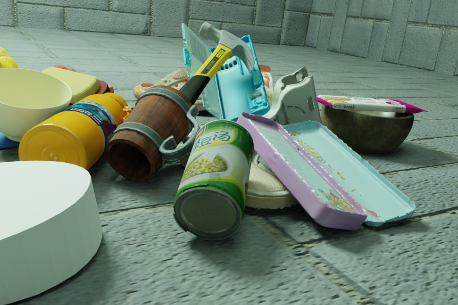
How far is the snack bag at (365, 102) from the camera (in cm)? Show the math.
Edges: (318, 101), (420, 108)
True size parallel to the image plane ≈ 18.1 cm
Size in pixels = √((420 − 318)² + (108 − 101)²) = 102 px
Focal length ≈ 430 px
Distance = focal length × true size / size in pixels = 430 × 18.1 / 102 = 76.3 cm
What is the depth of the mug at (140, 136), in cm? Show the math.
Edges: (185, 95), (117, 173)
True size parallel to the image plane ≈ 12.9 cm
Size in pixels = √((185 − 117)² + (173 − 95)²) = 103 px
Distance = focal length × true size / size in pixels = 430 × 12.9 / 103 = 53.9 cm
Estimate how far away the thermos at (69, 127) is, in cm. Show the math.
Edges: (20, 160), (125, 101)
True size parallel to the image plane ≈ 16.2 cm
Size in pixels = √((125 − 20)² + (160 − 101)²) = 120 px
Distance = focal length × true size / size in pixels = 430 × 16.2 / 120 = 58.0 cm
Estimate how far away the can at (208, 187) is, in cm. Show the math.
Edges: (230, 120), (200, 238)
True size parallel to the image plane ≈ 12.5 cm
Size in pixels = √((230 − 200)² + (238 − 120)²) = 122 px
Distance = focal length × true size / size in pixels = 430 × 12.5 / 122 = 44.1 cm
